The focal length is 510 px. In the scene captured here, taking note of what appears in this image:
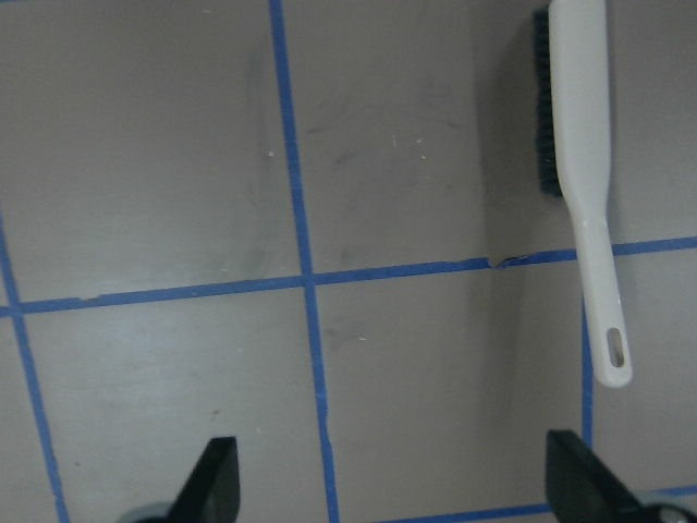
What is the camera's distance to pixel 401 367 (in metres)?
0.439

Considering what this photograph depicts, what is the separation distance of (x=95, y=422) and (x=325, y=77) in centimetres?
35.0

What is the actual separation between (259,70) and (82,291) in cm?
23.1

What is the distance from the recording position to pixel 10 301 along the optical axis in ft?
1.364

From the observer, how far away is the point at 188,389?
1.430 feet

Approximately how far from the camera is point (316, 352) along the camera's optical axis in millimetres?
434

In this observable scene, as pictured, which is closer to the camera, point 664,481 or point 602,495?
point 602,495

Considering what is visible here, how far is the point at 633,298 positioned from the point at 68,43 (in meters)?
0.501

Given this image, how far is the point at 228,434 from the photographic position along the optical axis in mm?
445

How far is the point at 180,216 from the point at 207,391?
0.152 meters

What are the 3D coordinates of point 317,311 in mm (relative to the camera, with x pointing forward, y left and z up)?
(427, 27, -40)

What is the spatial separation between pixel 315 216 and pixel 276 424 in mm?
187

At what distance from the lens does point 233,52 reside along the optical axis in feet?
1.264

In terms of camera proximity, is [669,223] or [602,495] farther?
[669,223]

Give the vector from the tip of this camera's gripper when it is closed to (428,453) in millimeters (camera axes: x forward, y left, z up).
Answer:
(296, -59, -114)

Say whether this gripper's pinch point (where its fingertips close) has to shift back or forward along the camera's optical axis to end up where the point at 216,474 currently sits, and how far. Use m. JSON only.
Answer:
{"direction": "back", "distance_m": 0.037}

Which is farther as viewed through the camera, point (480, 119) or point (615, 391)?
point (615, 391)

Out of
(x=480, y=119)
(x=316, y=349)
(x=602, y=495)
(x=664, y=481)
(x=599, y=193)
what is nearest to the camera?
(x=602, y=495)

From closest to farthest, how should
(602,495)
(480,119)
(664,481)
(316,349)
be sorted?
1. (602,495)
2. (480,119)
3. (316,349)
4. (664,481)

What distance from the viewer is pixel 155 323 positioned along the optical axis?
16.68 inches

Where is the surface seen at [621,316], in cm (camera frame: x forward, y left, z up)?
(35.7, -19.2, -3.8)

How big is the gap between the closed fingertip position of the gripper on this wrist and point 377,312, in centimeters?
27.0

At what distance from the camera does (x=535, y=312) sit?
1.426 ft

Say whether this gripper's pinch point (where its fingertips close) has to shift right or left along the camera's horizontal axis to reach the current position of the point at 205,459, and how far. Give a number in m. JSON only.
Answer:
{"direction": "left", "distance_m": 0.050}

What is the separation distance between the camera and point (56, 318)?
420 millimetres

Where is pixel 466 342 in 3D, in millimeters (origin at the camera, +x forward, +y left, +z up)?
(438, -101, -69)

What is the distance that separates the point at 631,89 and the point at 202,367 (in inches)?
16.52
